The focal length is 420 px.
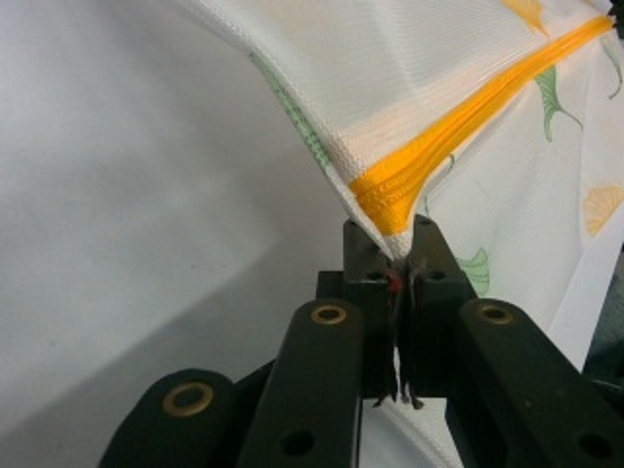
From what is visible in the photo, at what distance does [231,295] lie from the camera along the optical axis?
119 millimetres

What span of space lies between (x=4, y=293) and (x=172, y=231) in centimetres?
3.9

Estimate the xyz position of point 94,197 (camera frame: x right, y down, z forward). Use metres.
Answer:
(-0.057, -0.009, 0.116)

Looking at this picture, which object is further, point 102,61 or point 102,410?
point 102,61

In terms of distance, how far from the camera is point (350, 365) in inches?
2.39

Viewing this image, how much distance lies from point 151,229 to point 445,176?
0.125 m

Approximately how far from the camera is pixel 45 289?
10.3 centimetres

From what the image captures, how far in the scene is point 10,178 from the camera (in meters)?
0.109

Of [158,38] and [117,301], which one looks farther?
[158,38]

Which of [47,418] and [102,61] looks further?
[102,61]

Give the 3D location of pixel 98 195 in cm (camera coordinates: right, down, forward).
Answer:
(-5.6, -1.0, 11.7)

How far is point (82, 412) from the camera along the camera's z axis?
0.319ft

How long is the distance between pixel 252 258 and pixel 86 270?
43mm

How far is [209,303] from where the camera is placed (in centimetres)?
11.7

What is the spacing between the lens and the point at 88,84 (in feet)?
0.417

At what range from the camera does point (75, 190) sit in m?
0.114
